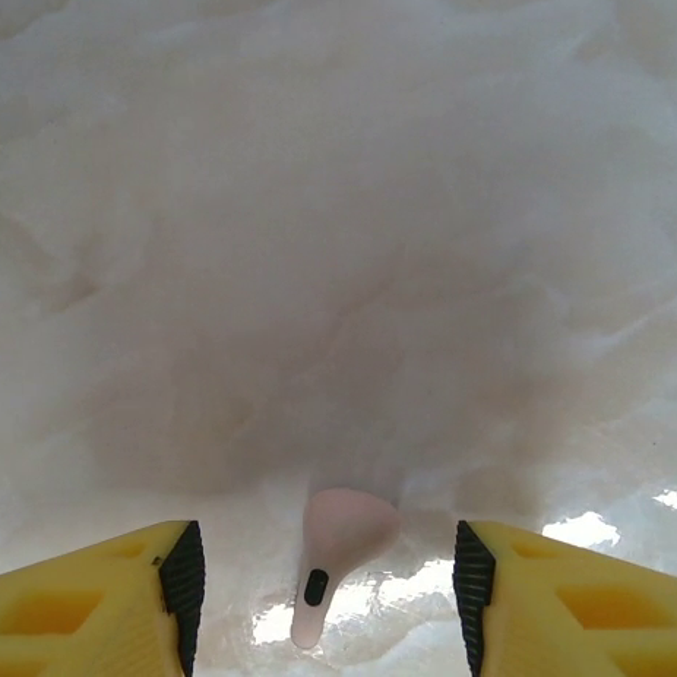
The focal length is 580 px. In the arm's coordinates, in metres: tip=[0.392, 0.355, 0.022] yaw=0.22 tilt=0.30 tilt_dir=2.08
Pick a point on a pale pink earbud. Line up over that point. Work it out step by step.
Pale pink earbud: pixel (350, 527)
Going straight down, the gripper lands at: (333, 526)
Error right in the picture ≈ 0.003 m
Error up in the picture ≈ 0.000 m
Picture right, in the arm's axes = (cos(yaw), sin(yaw)) = (cos(0.22), sin(0.22)) = (0.976, 0.218)
Picture up, in the arm's axes = (-sin(yaw), cos(yaw)) = (-0.218, 0.976)
Move = error right × picture right + error up × picture up = 0.003 × (0.976, 0.218) + 0.000 × (-0.218, 0.976) = (0.003, 0.001) m
Goal = tip + move = (0.392, 0.355) + (0.003, 0.001) = (0.395, 0.356) m
Length of the move = √(0.003² + 0.001²) = 0.003 m
Lined up to begin with (within 0.02 m)? 0.003 < 0.02, so yes
